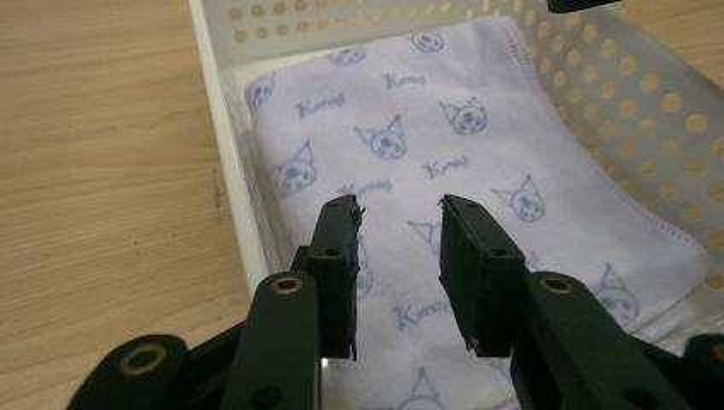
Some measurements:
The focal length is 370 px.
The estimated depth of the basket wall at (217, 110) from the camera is 13.5 centimeters.
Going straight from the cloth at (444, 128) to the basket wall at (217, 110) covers 12.2 centimeters.
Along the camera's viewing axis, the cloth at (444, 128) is 20.6 centimeters out.
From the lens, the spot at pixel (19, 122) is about 23.4 centimeters away.
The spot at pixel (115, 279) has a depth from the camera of 18.2 centimeters.
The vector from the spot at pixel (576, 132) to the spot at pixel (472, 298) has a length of 19.8 centimeters.
